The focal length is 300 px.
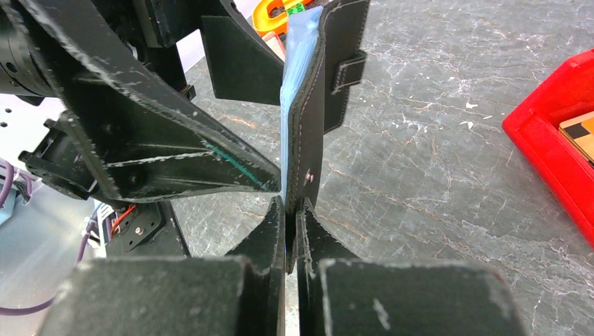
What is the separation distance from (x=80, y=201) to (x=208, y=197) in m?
0.303

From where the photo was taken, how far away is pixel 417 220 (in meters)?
0.279

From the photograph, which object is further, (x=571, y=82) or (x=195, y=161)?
(x=571, y=82)

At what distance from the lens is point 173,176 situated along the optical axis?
154 millimetres

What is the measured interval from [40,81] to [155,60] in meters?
0.060

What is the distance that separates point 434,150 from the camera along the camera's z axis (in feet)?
1.008

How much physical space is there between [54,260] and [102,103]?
509 millimetres

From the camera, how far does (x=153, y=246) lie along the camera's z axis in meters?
0.408

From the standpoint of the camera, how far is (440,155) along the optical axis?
11.89 inches

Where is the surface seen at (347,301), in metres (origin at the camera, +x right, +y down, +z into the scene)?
(0.005, 0.014, 0.031)

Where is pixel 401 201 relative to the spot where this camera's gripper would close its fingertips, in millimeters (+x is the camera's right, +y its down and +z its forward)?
(105, 15, 146)

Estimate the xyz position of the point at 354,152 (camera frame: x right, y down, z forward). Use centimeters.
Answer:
(6.7, -1.8, 34.8)

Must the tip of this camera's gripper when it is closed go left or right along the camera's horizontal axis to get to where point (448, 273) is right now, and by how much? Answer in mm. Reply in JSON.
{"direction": "right", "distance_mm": 18}

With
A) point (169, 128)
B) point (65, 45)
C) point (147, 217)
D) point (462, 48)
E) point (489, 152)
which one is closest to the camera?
point (65, 45)

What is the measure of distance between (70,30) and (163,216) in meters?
0.362

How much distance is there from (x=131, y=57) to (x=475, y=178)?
0.284 meters

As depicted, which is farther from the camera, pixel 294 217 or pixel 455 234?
pixel 455 234

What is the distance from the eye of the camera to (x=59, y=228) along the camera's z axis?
0.529 metres

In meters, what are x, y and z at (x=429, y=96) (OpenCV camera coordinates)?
(0.152, -0.082, 0.342)

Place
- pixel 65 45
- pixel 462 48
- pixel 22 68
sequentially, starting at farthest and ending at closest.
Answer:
1. pixel 462 48
2. pixel 22 68
3. pixel 65 45

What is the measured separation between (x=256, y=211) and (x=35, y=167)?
0.848ft

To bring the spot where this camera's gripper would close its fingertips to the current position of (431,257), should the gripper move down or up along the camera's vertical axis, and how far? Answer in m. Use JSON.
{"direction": "down", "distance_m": 0.060}

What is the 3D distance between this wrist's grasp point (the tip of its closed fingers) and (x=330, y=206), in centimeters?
18.2

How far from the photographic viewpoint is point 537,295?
8.55 inches

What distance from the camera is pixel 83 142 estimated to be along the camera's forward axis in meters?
0.126

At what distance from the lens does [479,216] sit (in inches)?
10.21

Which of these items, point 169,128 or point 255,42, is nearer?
point 169,128
